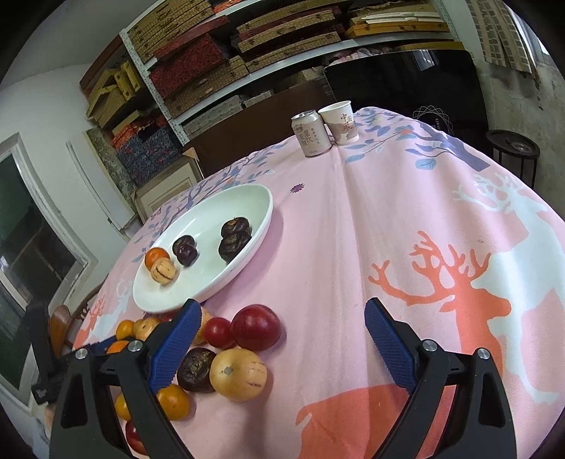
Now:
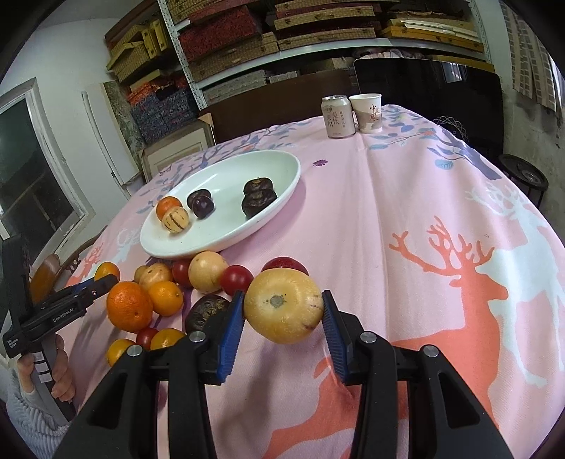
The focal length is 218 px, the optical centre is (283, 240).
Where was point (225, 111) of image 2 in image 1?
[208, 142]
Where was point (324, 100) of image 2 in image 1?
[293, 119]
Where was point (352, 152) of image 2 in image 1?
[329, 169]
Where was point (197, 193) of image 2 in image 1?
[181, 241]
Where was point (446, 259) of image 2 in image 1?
[434, 281]
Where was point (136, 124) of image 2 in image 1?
[124, 167]
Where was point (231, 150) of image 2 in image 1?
[214, 185]
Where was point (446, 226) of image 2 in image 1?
[434, 238]
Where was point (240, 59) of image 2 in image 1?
[213, 89]
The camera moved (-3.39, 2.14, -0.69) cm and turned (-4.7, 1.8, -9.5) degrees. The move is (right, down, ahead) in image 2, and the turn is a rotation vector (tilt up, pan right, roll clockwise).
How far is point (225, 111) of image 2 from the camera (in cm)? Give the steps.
Same point in image 1: (208, 142)
Lens distortion: too large to triangulate
Estimated depth ≈ 107.6 cm
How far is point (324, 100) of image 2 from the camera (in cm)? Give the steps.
Same point in image 1: (293, 119)
Lens distortion: too large to triangulate
Estimated depth ≈ 38.0 cm
